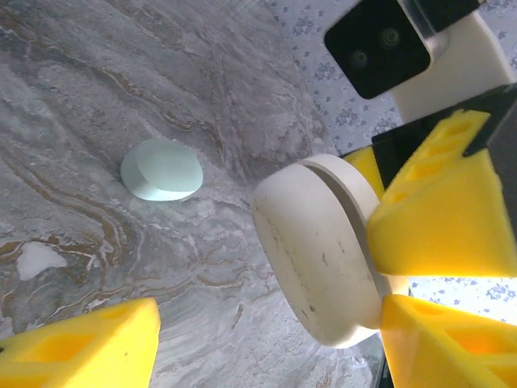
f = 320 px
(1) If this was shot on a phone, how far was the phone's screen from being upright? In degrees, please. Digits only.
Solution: 31
